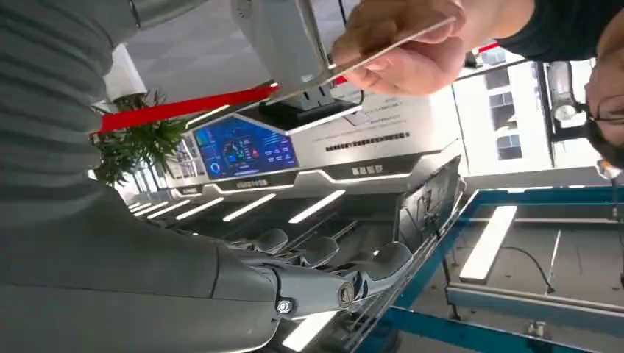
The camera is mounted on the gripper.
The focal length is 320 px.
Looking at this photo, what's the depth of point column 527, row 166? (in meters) Somewhere near 5.061 meters.
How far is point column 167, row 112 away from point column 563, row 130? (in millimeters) About 5549 millimeters.
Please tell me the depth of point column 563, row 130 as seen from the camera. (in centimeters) Point column 563, row 130 sits about 468.1 centimeters away.
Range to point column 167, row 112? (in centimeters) The camera is 113.4 centimeters from point column 167, row 112.
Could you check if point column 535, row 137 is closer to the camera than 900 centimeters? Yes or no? yes
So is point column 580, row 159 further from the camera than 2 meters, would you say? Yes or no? yes
